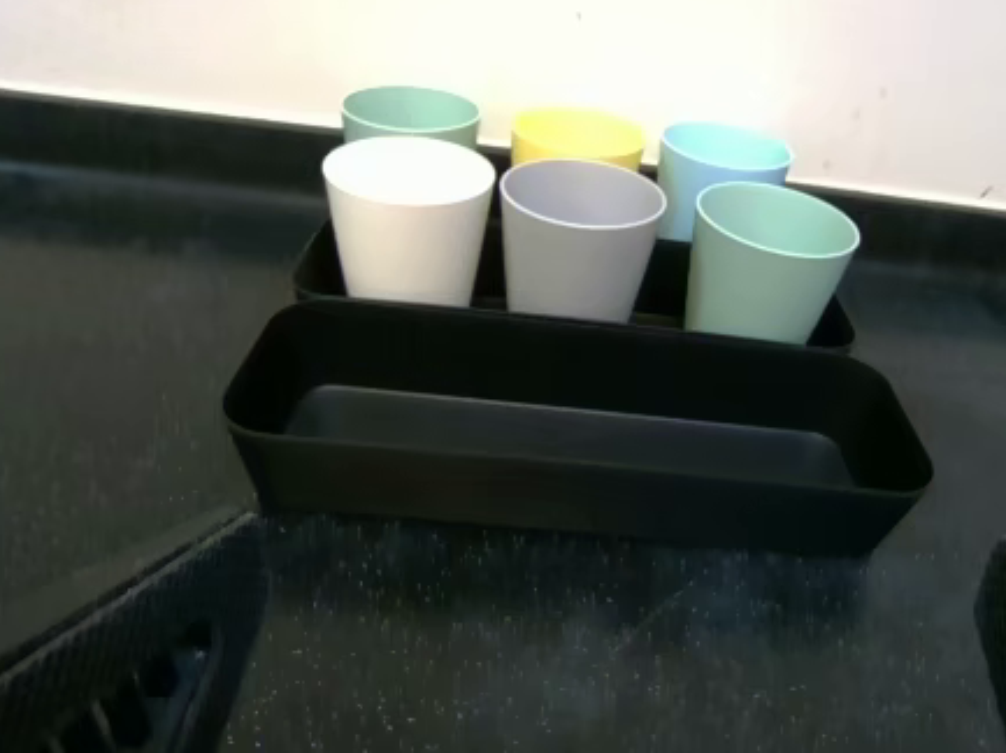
Tip to tip, the tray at (417, 412) measures about 10 inches.
The tray at (417, 412) is approximately 3 inches in width.
Seen from the camera, the tray at (417, 412) lies at a depth of 13 inches.
